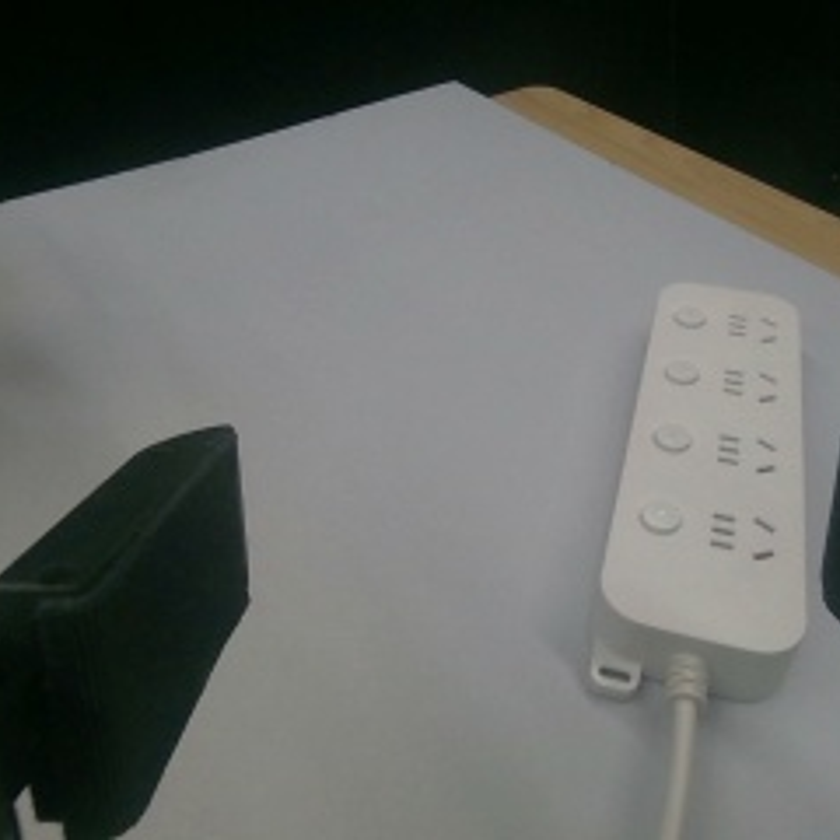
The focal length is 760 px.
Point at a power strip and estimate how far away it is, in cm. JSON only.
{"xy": [701, 600], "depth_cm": 25.0}
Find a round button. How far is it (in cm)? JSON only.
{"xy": [659, 516], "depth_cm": 27.4}
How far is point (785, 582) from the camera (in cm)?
25.5
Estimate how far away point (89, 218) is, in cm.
49.7
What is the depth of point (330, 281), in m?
0.444
